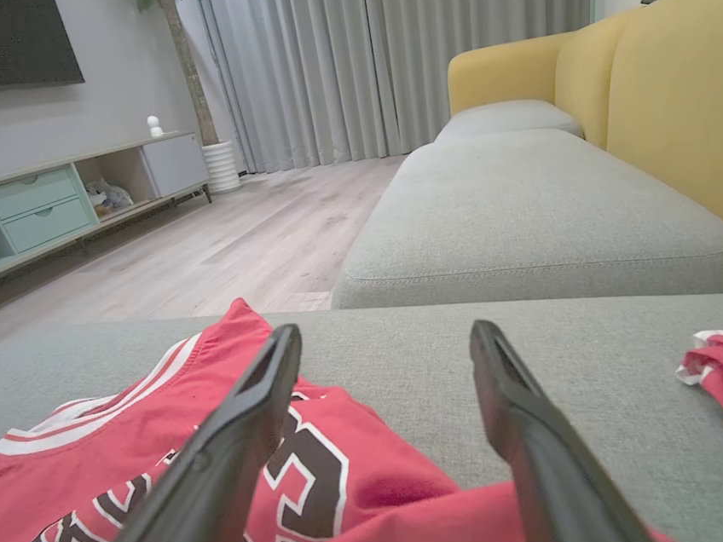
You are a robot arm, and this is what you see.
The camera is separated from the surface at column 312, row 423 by 0.18 m.
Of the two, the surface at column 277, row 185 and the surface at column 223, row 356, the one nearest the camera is the surface at column 223, row 356.
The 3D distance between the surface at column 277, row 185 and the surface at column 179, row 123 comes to 0.88 m.
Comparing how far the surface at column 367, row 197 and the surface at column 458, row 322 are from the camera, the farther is the surface at column 367, row 197.
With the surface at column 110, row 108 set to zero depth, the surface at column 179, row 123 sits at 0.57 m.
